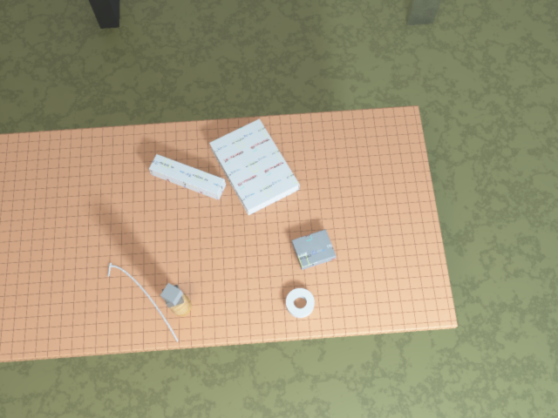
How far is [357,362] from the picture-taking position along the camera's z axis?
234.2 centimetres

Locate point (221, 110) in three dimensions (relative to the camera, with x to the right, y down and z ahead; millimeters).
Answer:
(-245, -424, 2743)

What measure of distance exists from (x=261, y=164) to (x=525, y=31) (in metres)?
1.823

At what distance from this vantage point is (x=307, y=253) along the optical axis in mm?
1563

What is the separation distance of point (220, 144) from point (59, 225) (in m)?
0.457

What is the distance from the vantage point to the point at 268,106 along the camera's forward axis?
274.7 cm

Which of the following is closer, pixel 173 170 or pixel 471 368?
pixel 173 170

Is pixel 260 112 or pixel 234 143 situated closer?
pixel 234 143

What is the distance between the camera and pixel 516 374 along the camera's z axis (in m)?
2.323

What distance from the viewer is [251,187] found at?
1622 millimetres

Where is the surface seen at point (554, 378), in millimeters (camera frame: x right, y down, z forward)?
(995, 614, 2316)

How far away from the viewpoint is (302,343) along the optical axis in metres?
2.370

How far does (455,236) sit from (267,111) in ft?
3.074

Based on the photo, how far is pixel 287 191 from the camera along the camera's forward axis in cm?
162.8

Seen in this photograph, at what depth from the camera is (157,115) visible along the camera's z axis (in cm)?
273.6

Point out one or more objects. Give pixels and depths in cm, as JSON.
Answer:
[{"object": "box", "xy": [187, 177], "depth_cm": 162.8}]

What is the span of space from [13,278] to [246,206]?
23.54 inches
